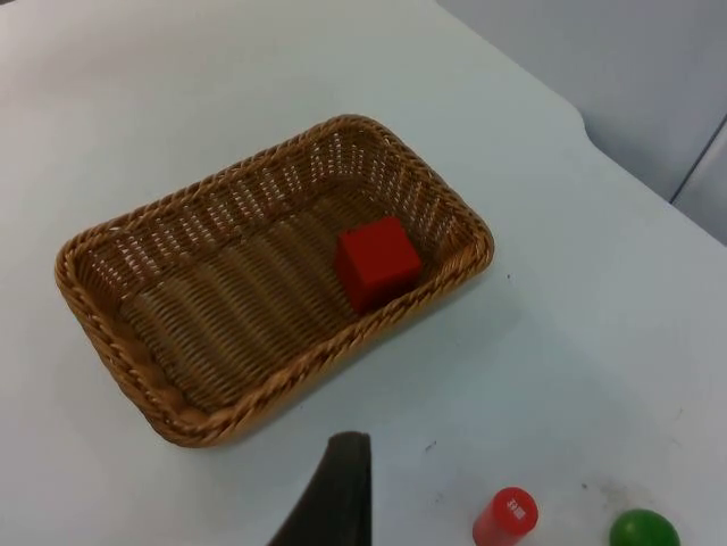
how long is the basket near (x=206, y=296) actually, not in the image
29 cm.
